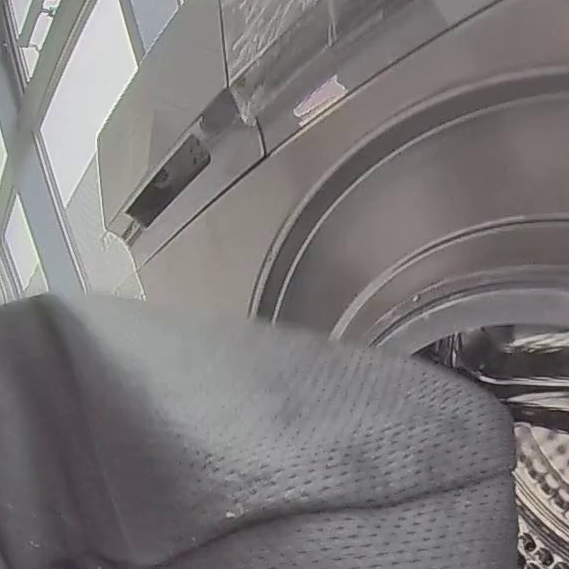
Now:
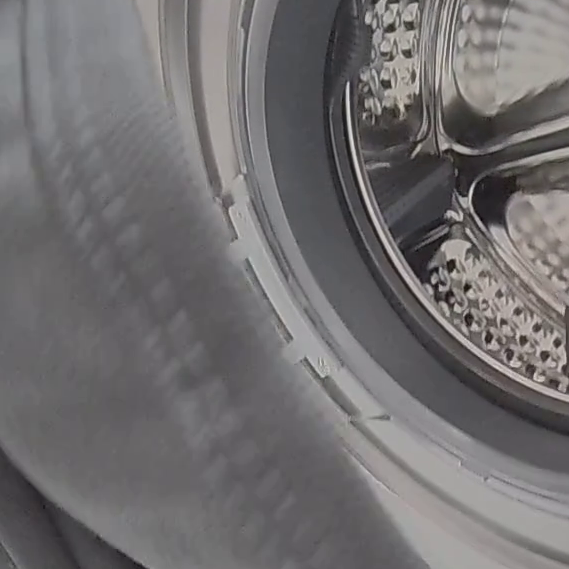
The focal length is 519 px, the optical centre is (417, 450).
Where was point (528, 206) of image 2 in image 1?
[527, 438]
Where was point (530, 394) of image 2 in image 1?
out of view
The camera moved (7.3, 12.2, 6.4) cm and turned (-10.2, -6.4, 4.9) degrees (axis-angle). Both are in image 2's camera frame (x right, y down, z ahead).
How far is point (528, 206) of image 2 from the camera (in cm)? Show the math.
In image 1: (527, 438)
Lens distortion: too large to triangulate
Estimated depth ≈ 50.2 cm
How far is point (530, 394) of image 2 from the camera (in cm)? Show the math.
In image 1: out of view, so can't triangulate
Estimated depth ≈ 34.4 cm
